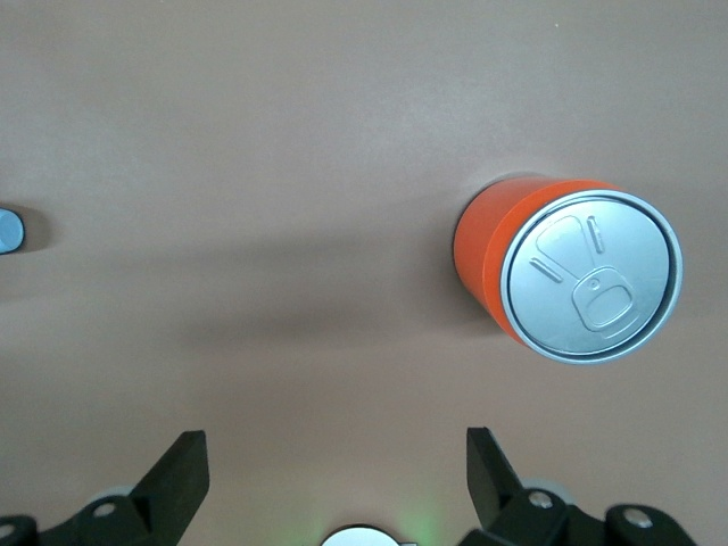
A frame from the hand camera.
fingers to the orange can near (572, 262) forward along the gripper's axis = 23.8cm.
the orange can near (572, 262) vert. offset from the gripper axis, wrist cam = 4.4cm up.
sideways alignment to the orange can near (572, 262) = 20.0cm right.
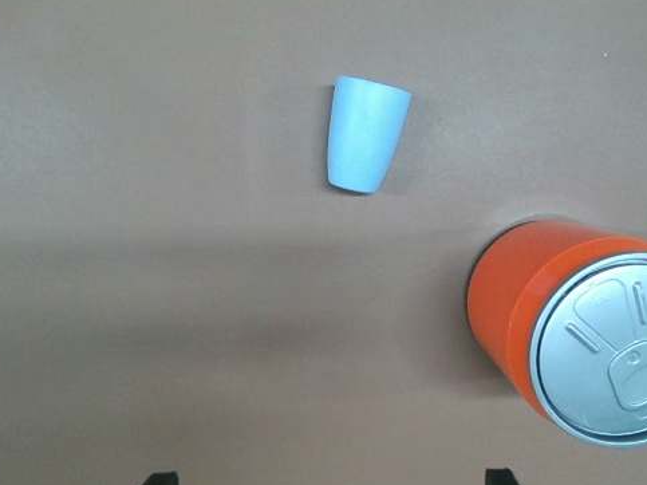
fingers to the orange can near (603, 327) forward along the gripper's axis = 24.7cm.
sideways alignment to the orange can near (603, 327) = 20.1cm right.
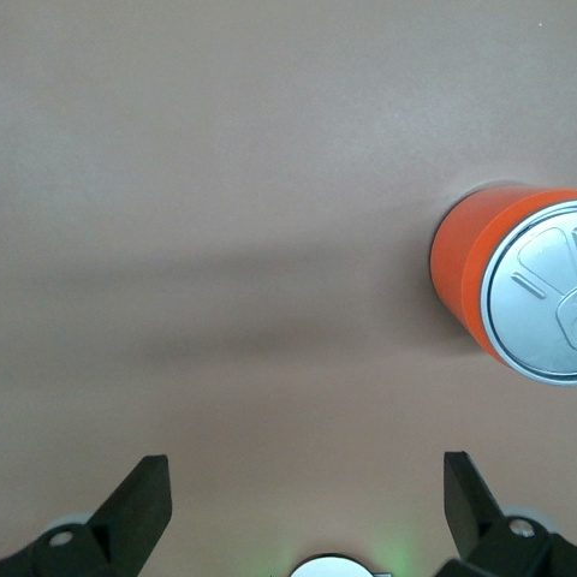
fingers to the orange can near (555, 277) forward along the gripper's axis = 23.6cm.
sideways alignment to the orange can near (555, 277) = 19.9cm right.
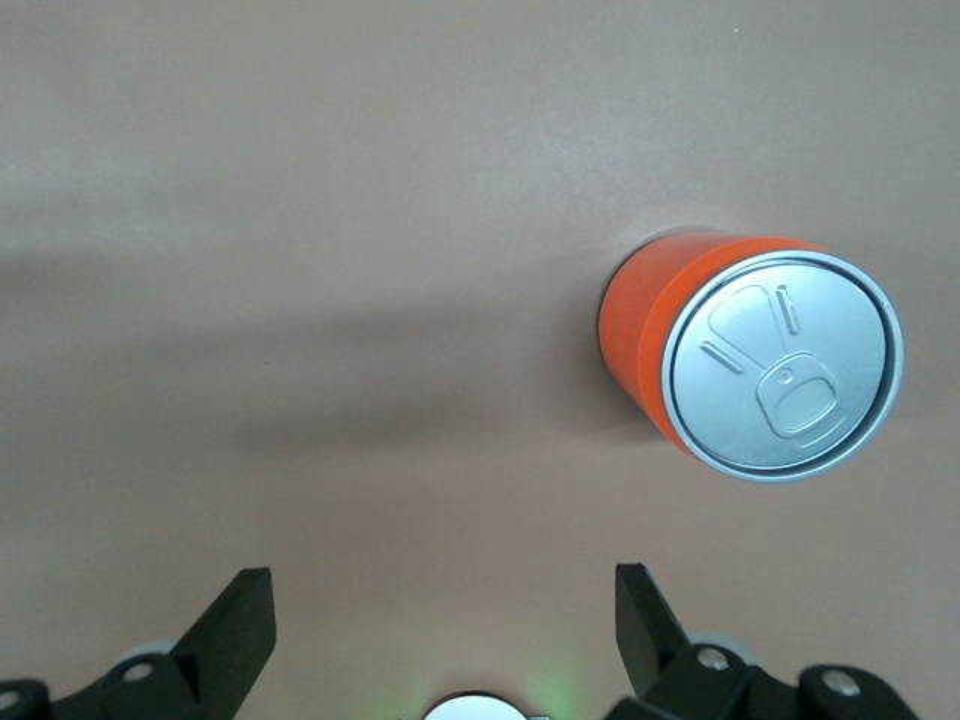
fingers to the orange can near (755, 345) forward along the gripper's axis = 23.5cm.
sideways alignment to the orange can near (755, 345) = 19.8cm right.
